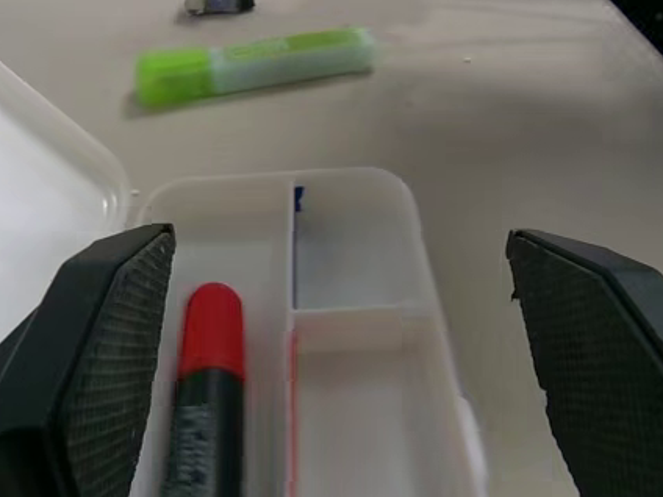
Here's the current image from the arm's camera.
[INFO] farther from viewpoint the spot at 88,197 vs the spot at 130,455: The spot at 88,197
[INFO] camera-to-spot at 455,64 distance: 30.3 cm
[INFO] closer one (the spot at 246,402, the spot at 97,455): The spot at 97,455
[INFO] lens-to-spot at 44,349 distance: 6.3 cm
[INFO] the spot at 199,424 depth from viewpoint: 14.8 cm
